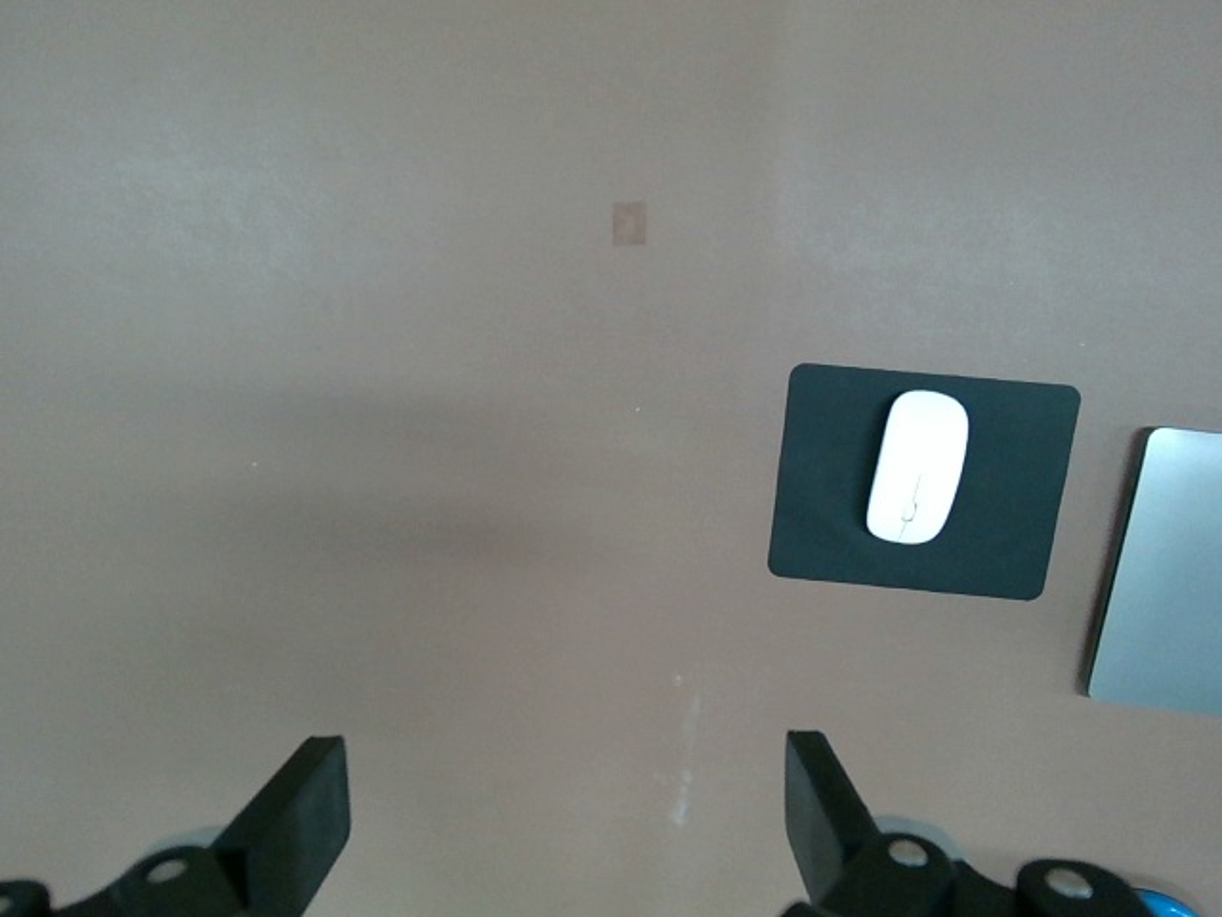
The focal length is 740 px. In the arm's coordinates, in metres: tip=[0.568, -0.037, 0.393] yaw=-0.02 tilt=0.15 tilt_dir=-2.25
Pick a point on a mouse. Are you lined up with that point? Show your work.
Mouse: at (917, 467)
Spot straight below the gripper: (651, 441)
Gap right in the picture ≈ 0.192 m
Gap up in the picture ≈ -0.018 m
Picture right, in the arm's axes = (cos(yaw), sin(yaw)) = (cos(-0.02), sin(-0.02)) = (1.000, -0.020)
Picture up, in the arm's axes = (-sin(yaw), cos(yaw)) = (0.020, 1.000)
Move = gap right × picture right + gap up × picture up = 0.192 × (1.000, -0.020) + (-0.018) × (0.020, 1.000) = (0.192, -0.022) m
Goal = tip + move = (0.568, -0.037) + (0.192, -0.022) = (0.760, -0.059) m
Distance to move = √(0.192² + (-0.022)²) = 0.193 m
Lined up (within 0.02 m)? 0.193 ≥ 0.02, so no
